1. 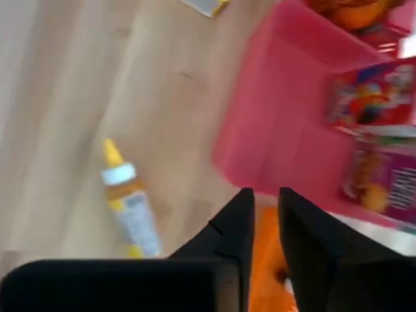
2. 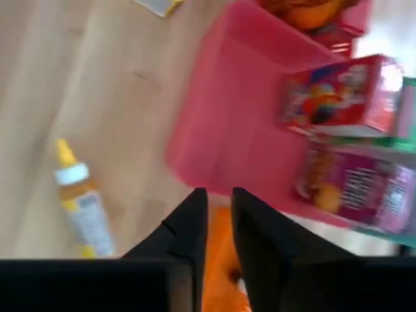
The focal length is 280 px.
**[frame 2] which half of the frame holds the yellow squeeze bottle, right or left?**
left

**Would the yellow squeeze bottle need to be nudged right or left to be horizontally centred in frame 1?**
right

